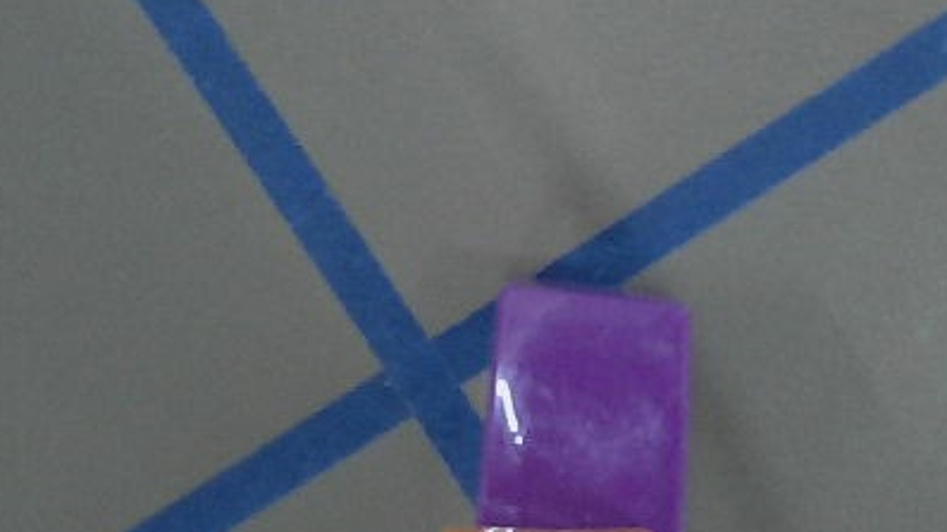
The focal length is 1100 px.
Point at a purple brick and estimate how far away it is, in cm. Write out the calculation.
Location: (585, 449)
Edges: (492, 409), (685, 429)
Apparent span = sqrt((685 - 492)^2 + (429 - 409)^2) = 194 px
True span: about 3.0 cm
Depth = focal length * true span / apparent span = 1100 * 3.0 / 194 = 17.0 cm
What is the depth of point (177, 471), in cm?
20.3
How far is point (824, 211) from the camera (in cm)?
19.3
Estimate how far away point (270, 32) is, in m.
0.199
